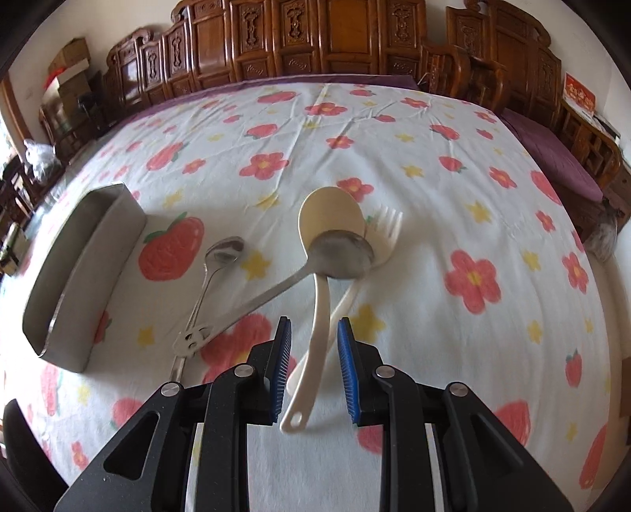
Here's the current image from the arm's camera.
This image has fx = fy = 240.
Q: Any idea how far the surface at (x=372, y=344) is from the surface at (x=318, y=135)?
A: 26.7cm.
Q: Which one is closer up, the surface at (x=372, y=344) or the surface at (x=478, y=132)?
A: The surface at (x=372, y=344).
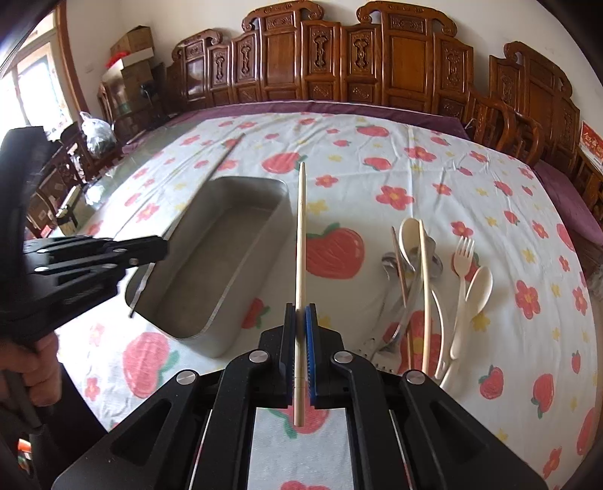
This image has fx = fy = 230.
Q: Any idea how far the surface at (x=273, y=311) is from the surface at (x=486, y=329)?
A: 22.9cm.
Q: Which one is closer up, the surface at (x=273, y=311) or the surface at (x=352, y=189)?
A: The surface at (x=273, y=311).
